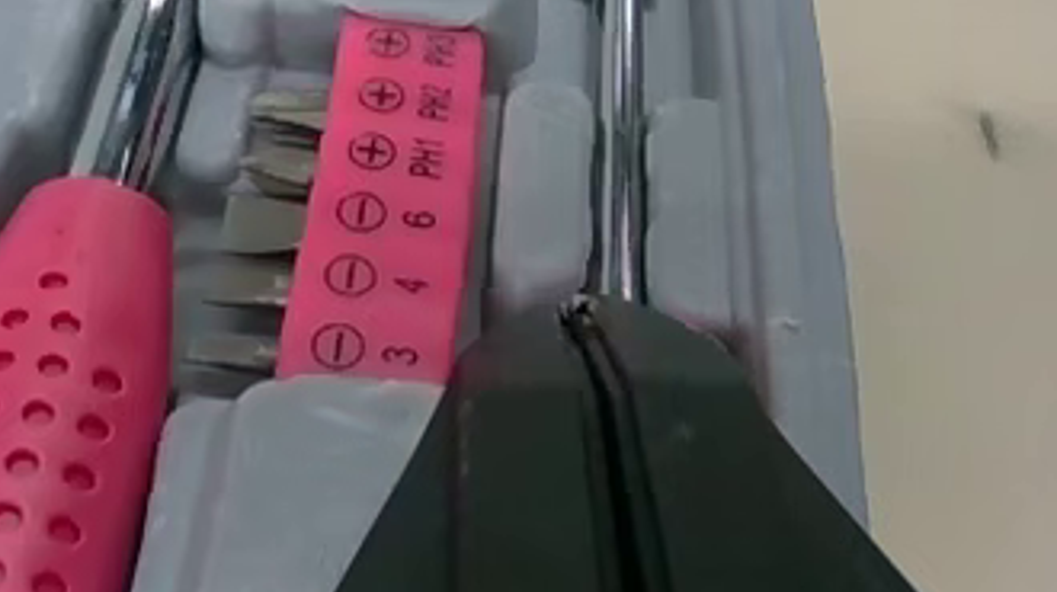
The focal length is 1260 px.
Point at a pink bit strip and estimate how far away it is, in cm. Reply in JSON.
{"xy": [369, 203], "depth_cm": 11.5}
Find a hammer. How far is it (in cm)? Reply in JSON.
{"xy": [65, 427], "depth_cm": 10.1}
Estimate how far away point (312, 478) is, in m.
0.096
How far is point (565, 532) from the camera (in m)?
0.066
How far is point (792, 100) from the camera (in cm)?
12.9
